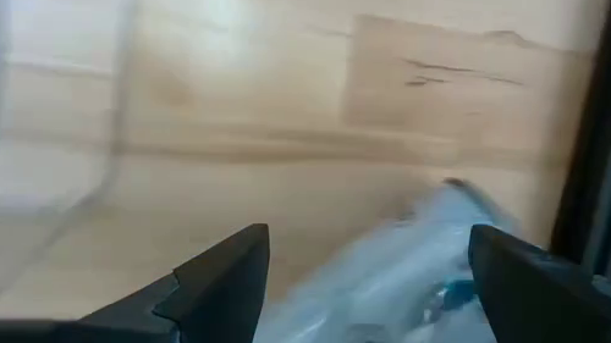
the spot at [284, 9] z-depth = 5.9 inches
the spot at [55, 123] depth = 6.1 inches
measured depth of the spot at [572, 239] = 6.6 inches
